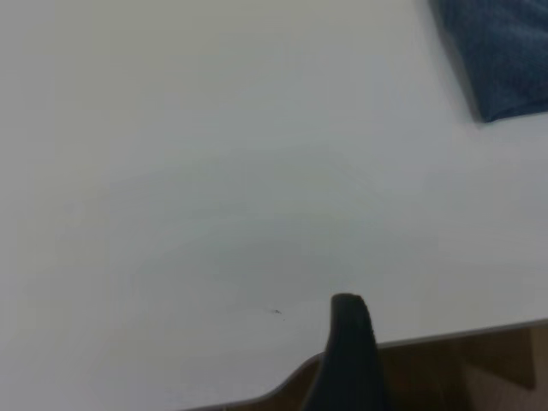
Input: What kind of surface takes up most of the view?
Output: Most of the view is a plain, pale, smooth flat surface that looks like a tabletop.
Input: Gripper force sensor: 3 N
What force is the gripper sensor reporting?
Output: The gripper force sensor is reporting 3 N.
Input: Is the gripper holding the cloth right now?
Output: No, the cloth is lying on the surface away from the gripper.
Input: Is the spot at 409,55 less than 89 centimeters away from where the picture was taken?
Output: yep
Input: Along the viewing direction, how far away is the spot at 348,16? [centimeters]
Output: 54.3
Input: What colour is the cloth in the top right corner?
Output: The cloth is dark blue.
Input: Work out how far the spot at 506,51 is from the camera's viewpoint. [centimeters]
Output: 45.8
